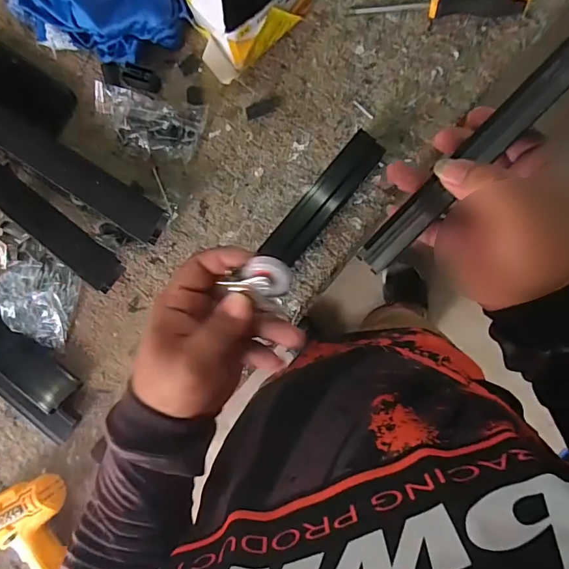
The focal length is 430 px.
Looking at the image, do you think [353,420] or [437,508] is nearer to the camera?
[437,508]

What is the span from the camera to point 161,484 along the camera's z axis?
33.3 centimetres

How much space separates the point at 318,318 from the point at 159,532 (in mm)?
1149

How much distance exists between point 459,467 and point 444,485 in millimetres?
15

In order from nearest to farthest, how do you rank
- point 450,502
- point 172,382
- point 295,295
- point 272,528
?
point 450,502 < point 272,528 < point 172,382 < point 295,295

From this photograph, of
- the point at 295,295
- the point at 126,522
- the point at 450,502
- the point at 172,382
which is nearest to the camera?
the point at 450,502

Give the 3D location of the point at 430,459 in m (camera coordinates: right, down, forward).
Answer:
(0.079, 0.097, 0.236)

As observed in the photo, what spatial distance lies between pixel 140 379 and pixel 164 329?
0.040 metres

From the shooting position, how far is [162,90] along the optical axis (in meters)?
0.594

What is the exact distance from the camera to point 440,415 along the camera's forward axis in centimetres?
28.8

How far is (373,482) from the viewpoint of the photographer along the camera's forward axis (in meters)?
0.238

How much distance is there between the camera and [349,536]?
0.214 metres

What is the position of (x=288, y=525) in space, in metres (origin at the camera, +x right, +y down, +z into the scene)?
(0.002, 0.139, 0.236)

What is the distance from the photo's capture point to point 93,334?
0.587m

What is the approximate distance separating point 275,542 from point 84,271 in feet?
1.399

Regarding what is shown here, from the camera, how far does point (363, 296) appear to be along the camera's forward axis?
142.7cm

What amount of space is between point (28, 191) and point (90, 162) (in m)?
0.104

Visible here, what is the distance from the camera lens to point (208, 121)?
57.3 cm

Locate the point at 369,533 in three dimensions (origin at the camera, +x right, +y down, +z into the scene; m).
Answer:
(0.042, 0.126, 0.210)

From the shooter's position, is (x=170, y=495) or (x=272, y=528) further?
(x=170, y=495)

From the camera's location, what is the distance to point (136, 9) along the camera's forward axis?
51.6 centimetres

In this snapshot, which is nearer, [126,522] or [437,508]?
[437,508]

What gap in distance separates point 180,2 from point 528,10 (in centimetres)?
40.6
